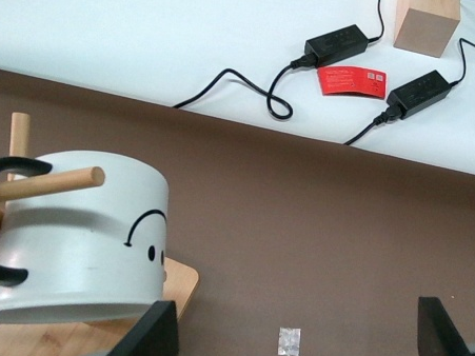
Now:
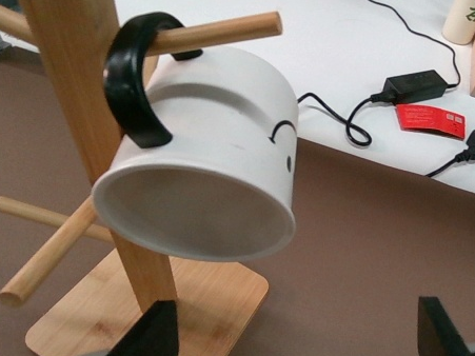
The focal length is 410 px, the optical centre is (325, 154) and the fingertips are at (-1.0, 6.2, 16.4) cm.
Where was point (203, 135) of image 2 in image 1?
[57, 265]
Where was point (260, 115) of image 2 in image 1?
[114, 224]
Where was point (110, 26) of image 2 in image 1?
out of view
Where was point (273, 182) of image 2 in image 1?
[132, 286]
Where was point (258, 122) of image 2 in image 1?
[112, 233]
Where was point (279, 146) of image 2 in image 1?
[138, 245]
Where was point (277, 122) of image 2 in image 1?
[134, 222]
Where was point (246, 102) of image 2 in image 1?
[98, 217]
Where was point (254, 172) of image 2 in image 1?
[110, 287]
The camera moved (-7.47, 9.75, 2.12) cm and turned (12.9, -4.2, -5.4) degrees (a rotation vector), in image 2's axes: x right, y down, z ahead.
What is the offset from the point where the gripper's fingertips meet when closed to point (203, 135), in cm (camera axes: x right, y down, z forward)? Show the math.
In image 1: (57, 265)
Lens distortion: small
Corrected for the turn = (57, 265) rotated by (-12.9, 4.2, 5.4) degrees = (64, 338)
Shift in y = 338 - 135 = 203 px
Pixels from centre = 338 - 154 = 184 px
Depth = (focal length * move down - pixels from centre * move ahead) / shift = (410 * 9.75 - 184 * 2.12) / 203 = (3997.5 - 390.08) / 203 = 3607.42 / 203 = 17.8 cm
Right of the camera = (x - centre x) * depth / focal length = (203 - 325) * 17.8 / 410 = -5.3 cm
Down from the camera = (y - centre y) * depth / focal length = (135 - 154) * 17.8 / 410 = -0.8 cm
From the fingertips = (right, down, depth) - fingertips = (-5.3, -0.8, 17.8) - (-1.0, 6.2, 16.4) = (-4.3, -7.0, 1.4) cm
Is that point where the fingertips would close? no
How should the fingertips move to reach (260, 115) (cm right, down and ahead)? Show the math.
In image 1: (114, 224)
Lens distortion: small
Corrected for the turn = (114, 224) rotated by (-12.9, 4.2, 5.4) degrees = (129, 300)
Shift in y = 300 - 115 = 185 px
Pixels from centre = 300 - 154 = 146 px
Depth = (focal length * move down - pixels from centre * move ahead) / shift = (410 * 9.75 - 146 * 2.12) / 185 = (3997.5 - 309.52) / 185 = 3687.98 / 185 = 19.9 cm
Right of the camera = (x - centre x) * depth / focal length = (260 - 325) * 19.9 / 410 = -3.2 cm
Down from the camera = (y - centre y) * depth / focal length = (115 - 154) * 19.9 / 410 = -1.9 cm
From the fingertips = (right, down, depth) - fingertips = (-3.2, -1.9, 19.9) - (-1.0, 6.2, 16.4) = (-2.2, -8.1, 3.5) cm
Is that point where the fingertips would close? no
